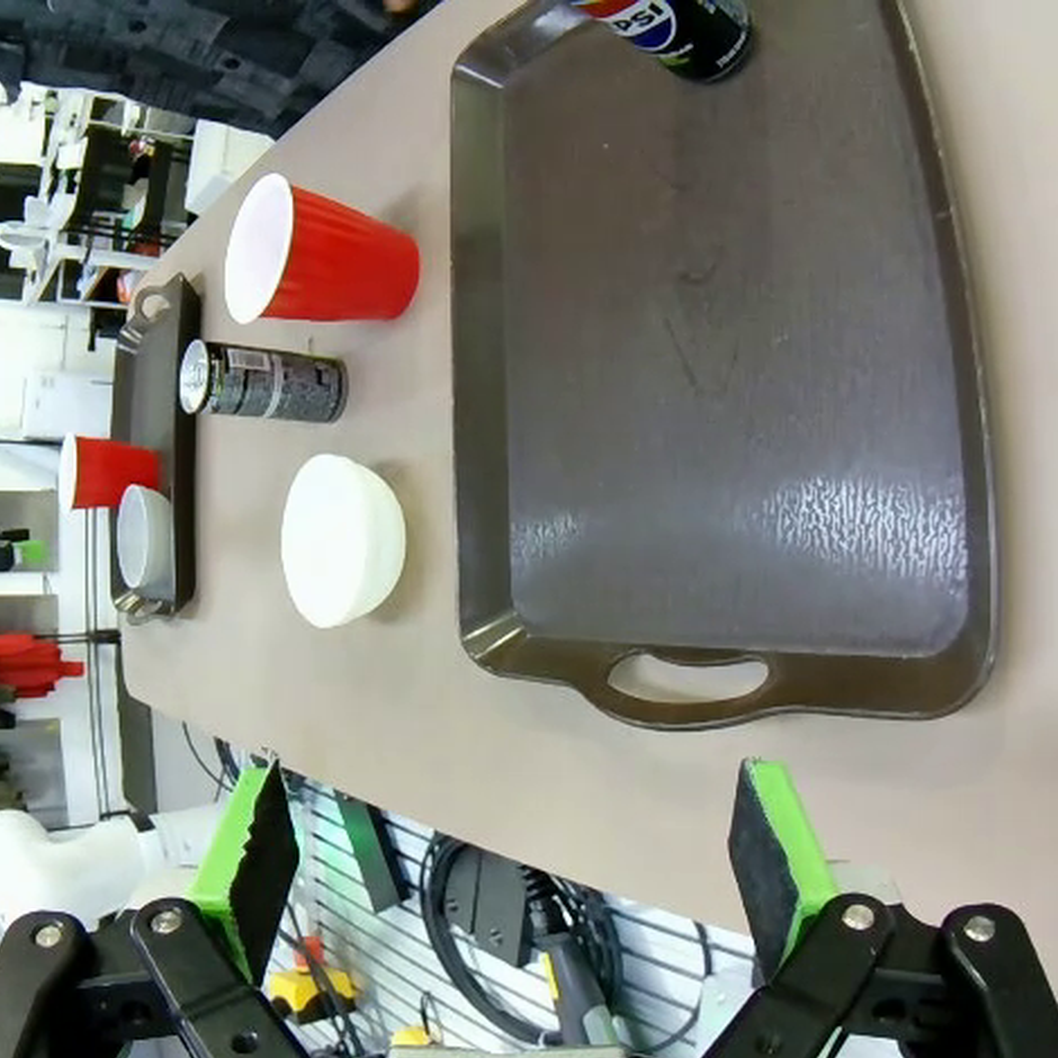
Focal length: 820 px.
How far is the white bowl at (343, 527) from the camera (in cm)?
51.9
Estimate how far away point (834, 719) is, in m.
0.310
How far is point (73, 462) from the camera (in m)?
0.828
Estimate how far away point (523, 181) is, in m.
0.443
